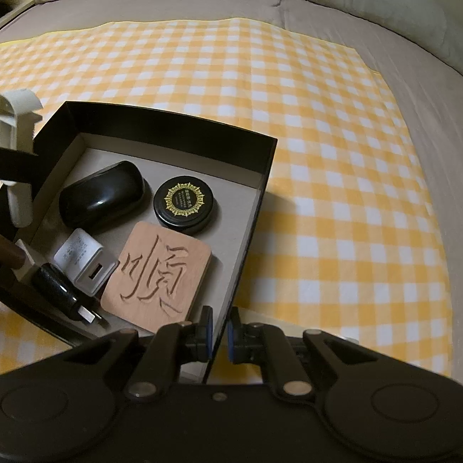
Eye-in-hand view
1. For a two-finger grasp, how wide is the gold emblem, in centimetres? No need to be exact. Digits only.
3
2. Out of the wooden block and the black open-topped box, which is closer in?
wooden block
3. Please tell me the depth of the yellow-and-white checked cloth as seen from the camera. [centimetres] No need to be exact. Digits only.
22
4. I'm trying to tell which is farther from the camera, the brown cylinder or the gold emblem.
gold emblem
